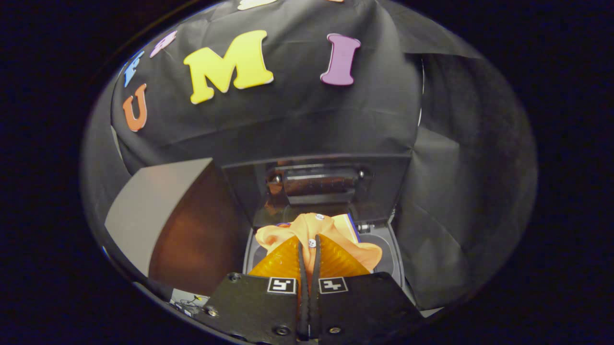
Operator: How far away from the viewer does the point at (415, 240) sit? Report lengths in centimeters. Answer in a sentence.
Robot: The range from the camera to the point at (415, 240) is 56.2 centimeters.
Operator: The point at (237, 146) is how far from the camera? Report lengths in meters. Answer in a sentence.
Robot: The depth of the point at (237, 146) is 0.633 meters.
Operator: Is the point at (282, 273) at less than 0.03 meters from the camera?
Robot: No.
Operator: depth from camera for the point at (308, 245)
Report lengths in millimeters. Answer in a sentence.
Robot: The estimated depth of the point at (308, 245) from the camera is 120 millimeters.
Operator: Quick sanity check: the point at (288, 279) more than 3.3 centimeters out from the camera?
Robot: Yes.
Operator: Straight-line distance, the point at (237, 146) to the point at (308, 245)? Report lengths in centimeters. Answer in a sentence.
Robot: The direct distance between the point at (237, 146) and the point at (308, 245) works out to 64.8 centimeters.
